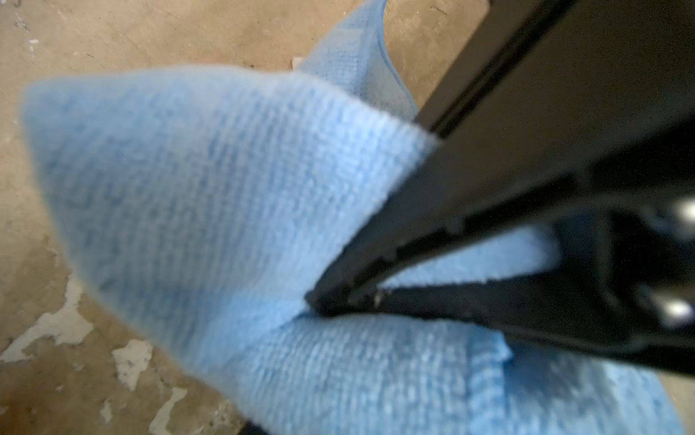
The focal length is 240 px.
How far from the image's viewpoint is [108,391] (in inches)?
3.46

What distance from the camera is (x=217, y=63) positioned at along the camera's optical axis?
0.134 metres

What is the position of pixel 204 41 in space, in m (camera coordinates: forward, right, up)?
(0.138, -0.080, 0.091)

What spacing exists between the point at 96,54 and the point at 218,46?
2.38 inches

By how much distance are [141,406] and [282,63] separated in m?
0.160

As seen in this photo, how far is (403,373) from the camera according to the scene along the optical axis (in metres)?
0.042

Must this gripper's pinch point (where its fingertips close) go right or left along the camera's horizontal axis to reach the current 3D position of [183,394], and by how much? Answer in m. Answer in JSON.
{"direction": "left", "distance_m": 0.060}

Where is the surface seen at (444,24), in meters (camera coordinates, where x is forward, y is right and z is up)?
(0.167, 0.068, 0.121)

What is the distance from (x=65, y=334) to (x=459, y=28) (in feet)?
0.842

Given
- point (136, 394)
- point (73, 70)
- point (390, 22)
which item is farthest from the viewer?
point (390, 22)

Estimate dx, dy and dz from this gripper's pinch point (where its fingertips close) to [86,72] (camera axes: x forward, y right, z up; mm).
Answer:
(28, -131, 117)

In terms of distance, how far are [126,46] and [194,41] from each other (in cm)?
3.4

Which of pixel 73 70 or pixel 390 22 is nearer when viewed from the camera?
pixel 73 70

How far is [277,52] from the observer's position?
5.59 inches

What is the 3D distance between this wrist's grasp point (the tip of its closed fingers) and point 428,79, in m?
0.149

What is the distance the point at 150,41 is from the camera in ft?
0.437

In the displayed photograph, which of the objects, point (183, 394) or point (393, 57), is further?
point (393, 57)

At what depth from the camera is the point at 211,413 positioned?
0.090 m

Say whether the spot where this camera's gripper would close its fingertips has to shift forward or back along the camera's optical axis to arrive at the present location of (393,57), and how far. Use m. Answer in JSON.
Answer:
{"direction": "forward", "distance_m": 0.057}

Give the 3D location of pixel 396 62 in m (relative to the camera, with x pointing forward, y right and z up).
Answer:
(0.151, 0.032, 0.088)

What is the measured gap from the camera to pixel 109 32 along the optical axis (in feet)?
0.432

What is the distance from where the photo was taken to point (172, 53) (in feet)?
0.436

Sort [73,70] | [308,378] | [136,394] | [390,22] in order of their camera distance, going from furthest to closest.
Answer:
[390,22], [73,70], [136,394], [308,378]

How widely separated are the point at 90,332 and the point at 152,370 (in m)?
0.027

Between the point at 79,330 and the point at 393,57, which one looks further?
the point at 393,57

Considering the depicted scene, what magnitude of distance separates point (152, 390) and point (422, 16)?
0.238m

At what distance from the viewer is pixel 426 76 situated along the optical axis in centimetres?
15.1
